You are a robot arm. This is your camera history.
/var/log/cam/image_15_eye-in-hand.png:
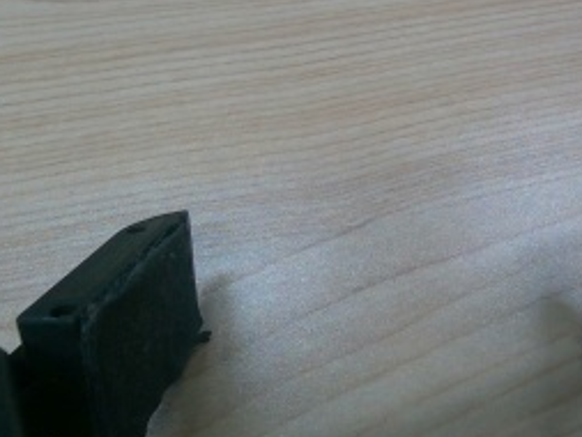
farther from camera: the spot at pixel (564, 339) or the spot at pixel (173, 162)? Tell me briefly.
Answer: I think the spot at pixel (173, 162).
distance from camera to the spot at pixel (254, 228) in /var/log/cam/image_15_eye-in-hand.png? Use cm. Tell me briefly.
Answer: Roughly 11.3 cm.
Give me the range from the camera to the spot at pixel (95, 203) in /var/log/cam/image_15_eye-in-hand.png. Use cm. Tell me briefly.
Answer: 12.0 cm, roughly.
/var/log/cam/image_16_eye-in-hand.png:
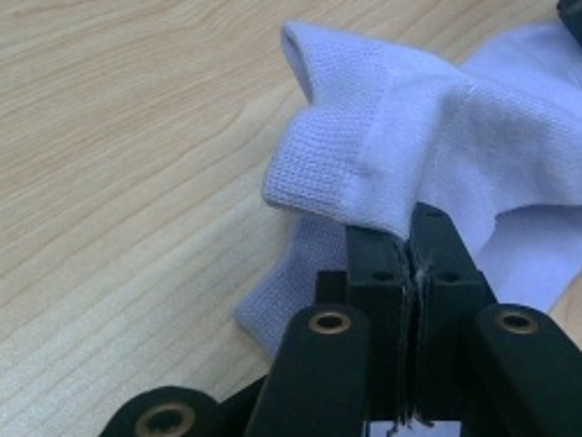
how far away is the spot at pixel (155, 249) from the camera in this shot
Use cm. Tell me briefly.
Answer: Looks like 15.3 cm.
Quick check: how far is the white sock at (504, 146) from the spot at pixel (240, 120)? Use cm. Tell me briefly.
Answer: It's about 9.7 cm.
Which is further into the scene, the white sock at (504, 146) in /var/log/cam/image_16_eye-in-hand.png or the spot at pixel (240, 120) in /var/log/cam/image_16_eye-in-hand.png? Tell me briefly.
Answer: Farther: the spot at pixel (240, 120) in /var/log/cam/image_16_eye-in-hand.png
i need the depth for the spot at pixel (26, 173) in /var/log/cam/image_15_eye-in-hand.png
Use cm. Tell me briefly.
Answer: 12.5 cm or so.
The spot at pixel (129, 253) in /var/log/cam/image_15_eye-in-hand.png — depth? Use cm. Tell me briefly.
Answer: That's 7.6 cm.
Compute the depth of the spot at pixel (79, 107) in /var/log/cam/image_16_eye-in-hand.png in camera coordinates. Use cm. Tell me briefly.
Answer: Approximately 18.3 cm.
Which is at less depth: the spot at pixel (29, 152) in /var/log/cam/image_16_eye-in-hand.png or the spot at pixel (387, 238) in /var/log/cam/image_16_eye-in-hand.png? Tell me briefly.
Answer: Should be the spot at pixel (387, 238) in /var/log/cam/image_16_eye-in-hand.png.
